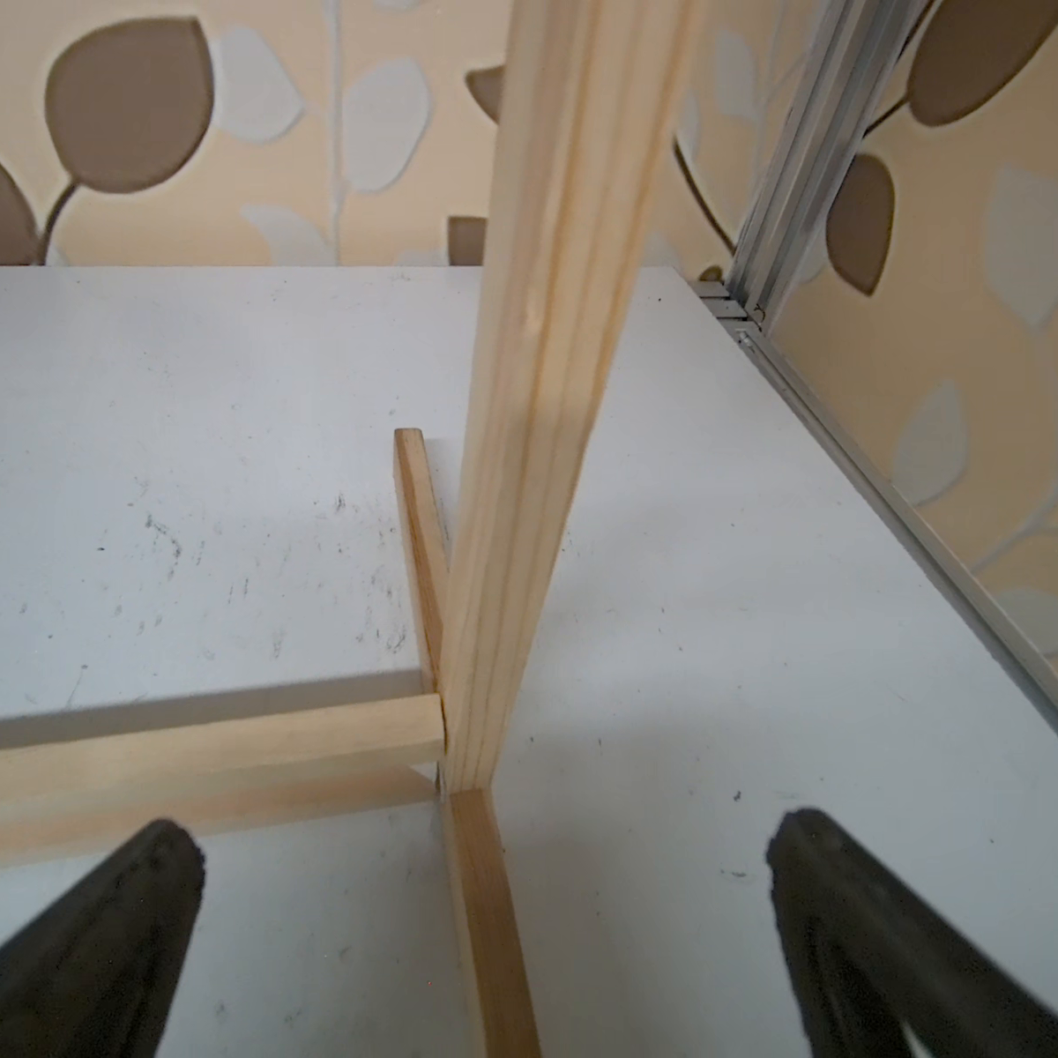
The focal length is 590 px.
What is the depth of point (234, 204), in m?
0.362
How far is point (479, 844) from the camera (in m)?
0.156
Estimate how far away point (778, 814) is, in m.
0.187
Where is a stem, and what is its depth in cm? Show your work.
Position in the image: (70, 189)
Edge pixels: (35, 265), (73, 179)
Size in the image = sqrt((73 - 35)^2 + (265 - 179)^2) = 94 px
True size: about 5.6 cm
Depth = focal length * true size / size in the image = 590 * 5.6 / 94 = 35.1 cm
